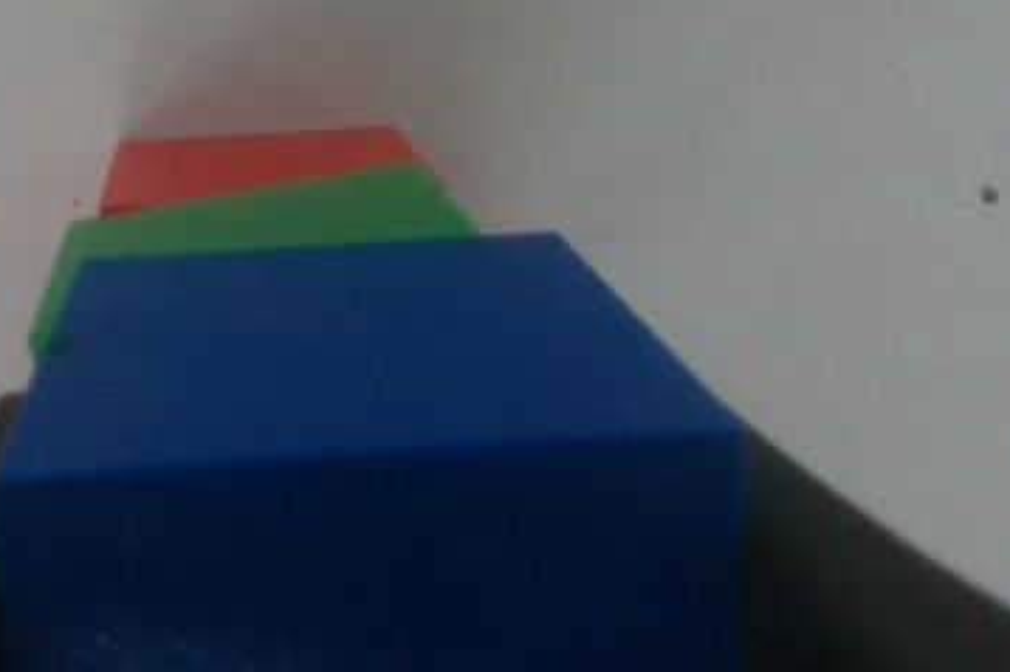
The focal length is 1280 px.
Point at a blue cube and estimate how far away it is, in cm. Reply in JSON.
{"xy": [373, 461], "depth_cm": 9.5}
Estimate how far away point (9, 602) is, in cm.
9.0
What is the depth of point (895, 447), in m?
0.260
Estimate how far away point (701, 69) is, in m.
0.241
